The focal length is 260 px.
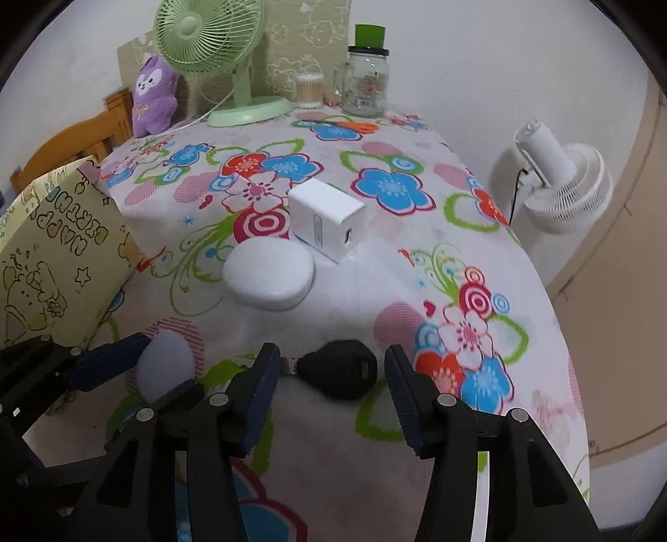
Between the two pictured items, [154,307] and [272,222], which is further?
[272,222]

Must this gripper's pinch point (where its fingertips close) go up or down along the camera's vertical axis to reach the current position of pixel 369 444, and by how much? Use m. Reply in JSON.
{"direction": "down", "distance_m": 0.037}

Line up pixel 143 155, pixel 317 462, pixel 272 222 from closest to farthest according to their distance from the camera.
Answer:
pixel 317 462 < pixel 272 222 < pixel 143 155

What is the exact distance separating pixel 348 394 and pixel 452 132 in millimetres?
663

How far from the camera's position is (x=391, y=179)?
0.241 metres

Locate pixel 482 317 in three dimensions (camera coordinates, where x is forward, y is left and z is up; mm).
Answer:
(146, -99, -20)

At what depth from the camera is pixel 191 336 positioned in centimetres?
13.2

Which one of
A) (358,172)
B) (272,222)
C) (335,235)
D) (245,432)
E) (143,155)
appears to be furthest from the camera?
(143,155)

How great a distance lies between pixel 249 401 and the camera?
2.94 inches

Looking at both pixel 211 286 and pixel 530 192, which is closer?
pixel 211 286

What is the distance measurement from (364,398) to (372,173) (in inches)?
8.63

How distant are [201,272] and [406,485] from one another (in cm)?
17.7

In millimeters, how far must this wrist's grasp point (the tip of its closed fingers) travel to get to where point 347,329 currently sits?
18

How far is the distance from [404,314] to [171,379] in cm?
13.2

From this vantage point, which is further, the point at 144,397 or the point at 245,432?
the point at 144,397

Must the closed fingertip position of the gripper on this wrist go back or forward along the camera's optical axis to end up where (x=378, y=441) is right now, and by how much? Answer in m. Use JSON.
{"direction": "back", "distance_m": 0.026}

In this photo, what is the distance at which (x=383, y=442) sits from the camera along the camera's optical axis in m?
0.103

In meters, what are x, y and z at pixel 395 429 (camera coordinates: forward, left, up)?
(0.106, -0.031, -0.069)

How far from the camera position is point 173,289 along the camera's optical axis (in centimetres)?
15.1

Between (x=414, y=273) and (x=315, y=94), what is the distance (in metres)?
0.452

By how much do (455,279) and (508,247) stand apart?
0.276ft

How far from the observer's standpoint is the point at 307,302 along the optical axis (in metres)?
0.149

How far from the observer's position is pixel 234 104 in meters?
0.402

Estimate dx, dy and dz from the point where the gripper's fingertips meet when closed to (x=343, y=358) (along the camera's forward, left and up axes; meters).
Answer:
(-0.008, -0.005, 0.001)

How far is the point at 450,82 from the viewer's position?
407 mm

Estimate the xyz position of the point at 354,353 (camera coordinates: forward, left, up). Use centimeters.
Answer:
(12.4, -1.1, -3.4)

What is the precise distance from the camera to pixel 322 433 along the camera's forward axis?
0.345ft
